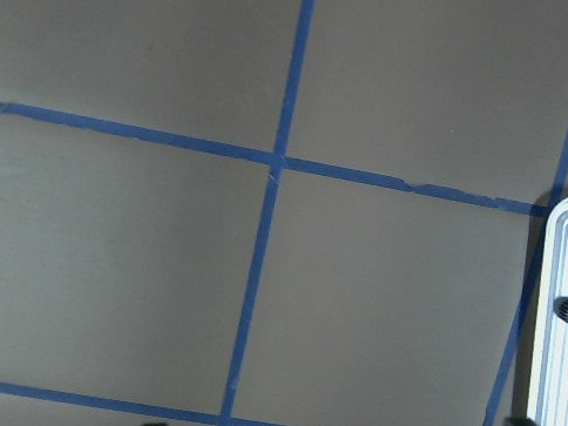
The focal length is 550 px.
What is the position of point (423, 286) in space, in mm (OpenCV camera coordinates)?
(121, 65, 473)

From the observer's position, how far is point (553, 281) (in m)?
0.474

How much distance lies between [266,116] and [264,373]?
22.4 centimetres

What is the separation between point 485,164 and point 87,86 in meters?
0.329

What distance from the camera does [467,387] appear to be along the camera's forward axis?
19.32 inches

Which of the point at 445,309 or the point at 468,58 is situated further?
the point at 445,309

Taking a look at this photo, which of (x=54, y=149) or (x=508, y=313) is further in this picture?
(x=508, y=313)

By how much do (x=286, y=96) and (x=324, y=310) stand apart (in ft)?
0.603

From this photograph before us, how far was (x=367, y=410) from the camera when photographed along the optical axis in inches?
19.32

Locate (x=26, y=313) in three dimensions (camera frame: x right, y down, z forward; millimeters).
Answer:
(-219, 86, 464)

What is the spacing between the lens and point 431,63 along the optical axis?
44.1cm

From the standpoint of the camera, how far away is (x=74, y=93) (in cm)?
43.5

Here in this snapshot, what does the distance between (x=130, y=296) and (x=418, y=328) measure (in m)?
0.252

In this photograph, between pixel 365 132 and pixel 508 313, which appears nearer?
pixel 365 132

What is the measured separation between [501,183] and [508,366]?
168 mm

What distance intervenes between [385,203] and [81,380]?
1.004 ft

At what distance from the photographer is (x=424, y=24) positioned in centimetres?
43.6

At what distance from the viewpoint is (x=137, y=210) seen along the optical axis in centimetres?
45.3

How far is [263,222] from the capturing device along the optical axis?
1.502ft

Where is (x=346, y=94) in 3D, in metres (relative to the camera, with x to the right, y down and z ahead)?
(0.051, -0.095, 0.443)

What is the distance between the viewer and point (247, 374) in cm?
48.1
